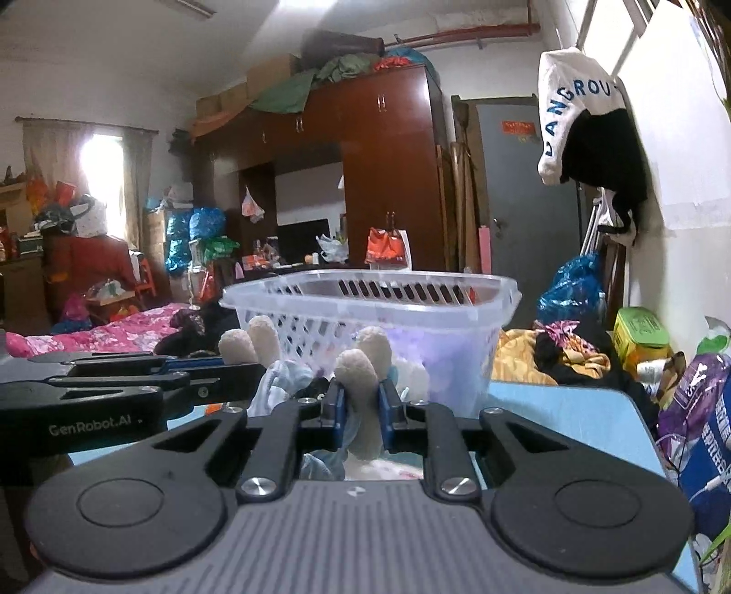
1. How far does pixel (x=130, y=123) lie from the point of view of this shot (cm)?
~286 centimetres
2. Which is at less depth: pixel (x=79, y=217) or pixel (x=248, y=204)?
Pixel (x=79, y=217)
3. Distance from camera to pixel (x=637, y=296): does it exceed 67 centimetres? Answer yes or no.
Yes
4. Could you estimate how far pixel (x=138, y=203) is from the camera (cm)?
~314 centimetres
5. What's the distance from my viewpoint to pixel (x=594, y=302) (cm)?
~132 centimetres
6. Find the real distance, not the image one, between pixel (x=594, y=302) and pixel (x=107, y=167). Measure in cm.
~433 centimetres
